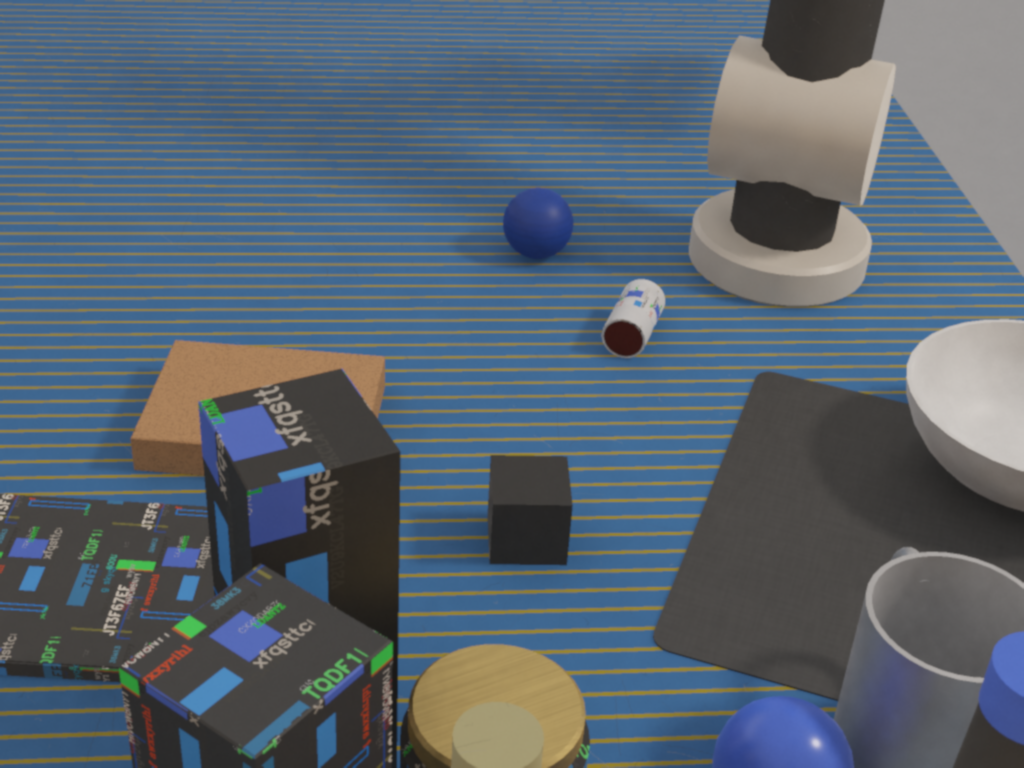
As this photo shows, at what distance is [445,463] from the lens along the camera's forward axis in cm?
97.7

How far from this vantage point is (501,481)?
890 mm

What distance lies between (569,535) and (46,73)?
33.07 inches

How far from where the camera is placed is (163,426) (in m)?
0.95

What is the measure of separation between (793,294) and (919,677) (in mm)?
497

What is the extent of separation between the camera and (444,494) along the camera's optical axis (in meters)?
0.95

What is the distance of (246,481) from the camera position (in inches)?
24.59

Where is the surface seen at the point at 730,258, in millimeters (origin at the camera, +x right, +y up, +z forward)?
(170, 98, 1155)

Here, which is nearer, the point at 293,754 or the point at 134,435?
the point at 293,754

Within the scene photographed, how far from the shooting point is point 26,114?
1371mm

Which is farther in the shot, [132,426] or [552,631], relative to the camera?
[132,426]

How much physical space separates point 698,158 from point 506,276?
28.7 cm

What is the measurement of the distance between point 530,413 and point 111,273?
36.1cm

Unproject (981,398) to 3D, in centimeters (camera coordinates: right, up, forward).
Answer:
(32.9, -1.0, 104.1)

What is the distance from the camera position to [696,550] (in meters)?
0.92

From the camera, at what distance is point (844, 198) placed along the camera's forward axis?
44.29 inches

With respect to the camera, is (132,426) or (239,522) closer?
(239,522)
